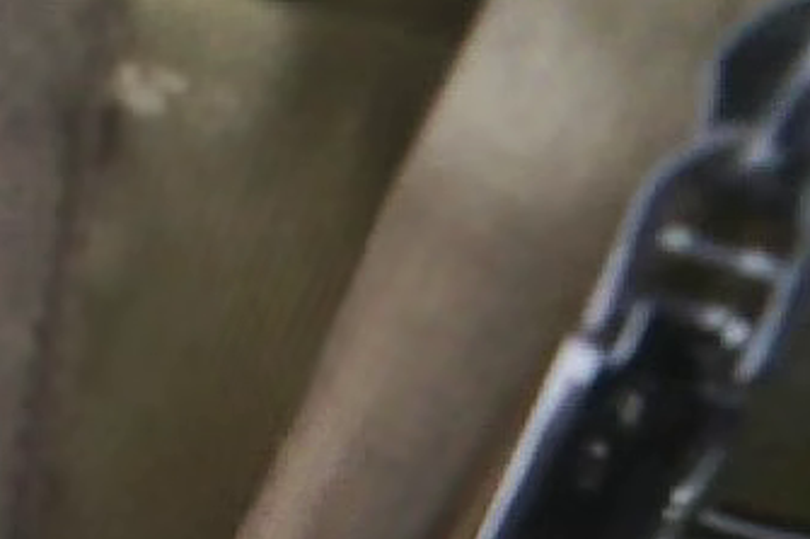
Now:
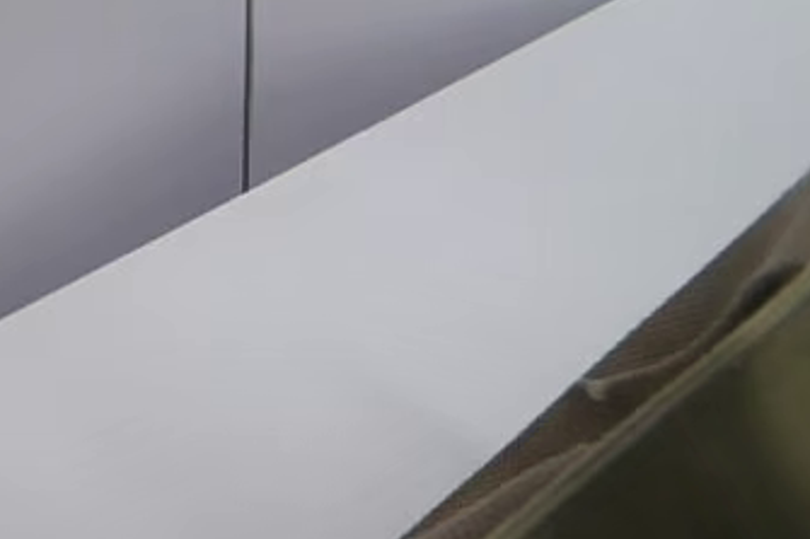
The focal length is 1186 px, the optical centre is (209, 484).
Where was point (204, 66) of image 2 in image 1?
out of view
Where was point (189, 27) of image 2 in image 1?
out of view
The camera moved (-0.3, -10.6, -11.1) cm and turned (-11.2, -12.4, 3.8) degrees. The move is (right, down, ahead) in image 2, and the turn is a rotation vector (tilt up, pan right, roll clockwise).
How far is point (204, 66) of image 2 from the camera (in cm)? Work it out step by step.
In image 1: out of view, so can't triangulate
Depth by eye ≈ 52.0 cm
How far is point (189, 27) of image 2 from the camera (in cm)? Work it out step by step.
In image 1: out of view, so can't triangulate
Depth by eye ≈ 50.2 cm
